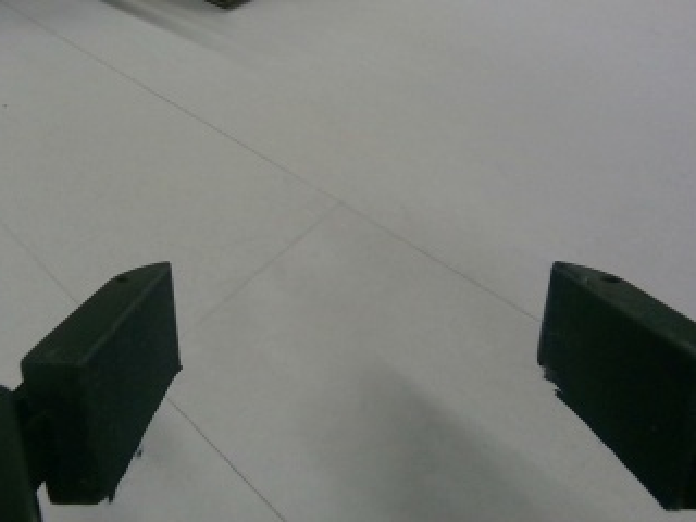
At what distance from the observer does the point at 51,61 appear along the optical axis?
243mm

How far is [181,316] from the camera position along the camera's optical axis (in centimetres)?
15.0

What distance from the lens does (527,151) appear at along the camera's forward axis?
0.678 ft

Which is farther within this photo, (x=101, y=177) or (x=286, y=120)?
(x=286, y=120)

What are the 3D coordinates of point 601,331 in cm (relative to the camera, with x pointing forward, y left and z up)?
(8.4, -4.3, -1.2)

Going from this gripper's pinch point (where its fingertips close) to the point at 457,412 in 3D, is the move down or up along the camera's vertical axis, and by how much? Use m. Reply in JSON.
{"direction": "down", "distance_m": 0.034}

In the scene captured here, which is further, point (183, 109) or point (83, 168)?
point (183, 109)

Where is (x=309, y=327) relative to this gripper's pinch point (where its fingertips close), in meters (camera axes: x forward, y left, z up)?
(0.036, 0.013, -0.012)

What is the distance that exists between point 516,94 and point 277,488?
0.204 m

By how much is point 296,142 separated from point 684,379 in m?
0.168

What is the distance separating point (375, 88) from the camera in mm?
233

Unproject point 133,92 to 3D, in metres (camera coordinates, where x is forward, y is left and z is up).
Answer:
(0.226, 0.106, 0.084)

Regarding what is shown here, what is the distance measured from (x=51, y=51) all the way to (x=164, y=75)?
0.075 metres

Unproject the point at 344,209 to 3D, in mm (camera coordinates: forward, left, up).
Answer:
(181, 2, 20)

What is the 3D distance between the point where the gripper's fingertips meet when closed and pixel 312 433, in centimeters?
4.3

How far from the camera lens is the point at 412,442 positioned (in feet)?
0.422

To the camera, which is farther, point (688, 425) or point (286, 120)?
point (286, 120)

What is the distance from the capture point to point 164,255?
164mm

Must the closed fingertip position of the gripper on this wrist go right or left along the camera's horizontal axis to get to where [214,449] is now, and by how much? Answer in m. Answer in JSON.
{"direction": "left", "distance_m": 0.037}

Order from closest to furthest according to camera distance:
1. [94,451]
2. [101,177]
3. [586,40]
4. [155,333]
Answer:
1. [94,451]
2. [155,333]
3. [101,177]
4. [586,40]

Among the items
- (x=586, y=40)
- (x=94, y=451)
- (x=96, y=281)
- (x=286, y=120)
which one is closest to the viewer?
(x=94, y=451)

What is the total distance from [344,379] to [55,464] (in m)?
0.085

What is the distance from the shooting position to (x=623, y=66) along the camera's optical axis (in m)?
0.251

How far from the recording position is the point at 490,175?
19.6 centimetres

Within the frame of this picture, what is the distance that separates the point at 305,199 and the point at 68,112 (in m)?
0.131

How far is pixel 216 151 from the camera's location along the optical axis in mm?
200
